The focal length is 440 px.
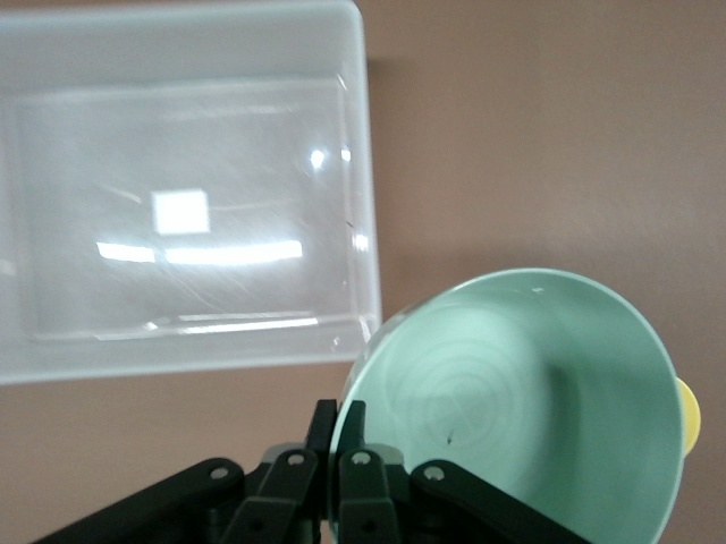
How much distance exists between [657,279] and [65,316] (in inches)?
21.17

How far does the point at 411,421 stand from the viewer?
18.5 centimetres

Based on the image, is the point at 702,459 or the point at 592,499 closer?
the point at 592,499

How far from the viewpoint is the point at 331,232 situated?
1.282 ft

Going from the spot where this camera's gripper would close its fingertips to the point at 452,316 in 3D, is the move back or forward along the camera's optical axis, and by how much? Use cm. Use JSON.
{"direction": "forward", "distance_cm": 1.9}

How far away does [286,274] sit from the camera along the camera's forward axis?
39.2 centimetres

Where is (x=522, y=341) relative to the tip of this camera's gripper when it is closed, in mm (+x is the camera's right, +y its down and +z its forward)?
(76, -35, 20)

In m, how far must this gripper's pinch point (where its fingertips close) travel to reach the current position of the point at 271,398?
0.248

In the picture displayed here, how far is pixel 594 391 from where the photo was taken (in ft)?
0.573

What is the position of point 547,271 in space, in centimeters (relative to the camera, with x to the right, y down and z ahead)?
(6.3, -0.2, 15.2)

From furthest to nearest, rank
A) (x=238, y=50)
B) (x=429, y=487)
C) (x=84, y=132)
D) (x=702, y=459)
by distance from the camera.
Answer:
1. (x=702, y=459)
2. (x=84, y=132)
3. (x=238, y=50)
4. (x=429, y=487)

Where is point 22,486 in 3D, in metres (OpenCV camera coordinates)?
(-0.307, 0.188, 0.390)

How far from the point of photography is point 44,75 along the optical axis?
1.144ft

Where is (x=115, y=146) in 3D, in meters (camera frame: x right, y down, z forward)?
(-0.220, -0.114, 0.381)

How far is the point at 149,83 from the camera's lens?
0.373 metres

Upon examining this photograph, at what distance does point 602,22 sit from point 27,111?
51.2 cm

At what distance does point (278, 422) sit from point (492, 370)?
0.266 metres

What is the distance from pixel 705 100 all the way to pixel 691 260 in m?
0.145

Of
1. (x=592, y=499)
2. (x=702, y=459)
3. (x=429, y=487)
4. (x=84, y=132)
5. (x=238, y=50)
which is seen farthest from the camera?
(x=702, y=459)

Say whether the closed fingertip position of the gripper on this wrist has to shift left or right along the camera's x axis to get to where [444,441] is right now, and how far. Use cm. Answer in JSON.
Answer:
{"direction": "right", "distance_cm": 4.4}

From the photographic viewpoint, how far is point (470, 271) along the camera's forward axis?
39.7cm

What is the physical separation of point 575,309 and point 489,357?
40mm

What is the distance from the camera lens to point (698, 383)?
1.335 ft

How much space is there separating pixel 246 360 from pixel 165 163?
0.202 metres

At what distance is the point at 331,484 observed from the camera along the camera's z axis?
12.7 centimetres

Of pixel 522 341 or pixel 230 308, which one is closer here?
pixel 522 341

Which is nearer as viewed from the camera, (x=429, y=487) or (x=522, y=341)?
(x=429, y=487)
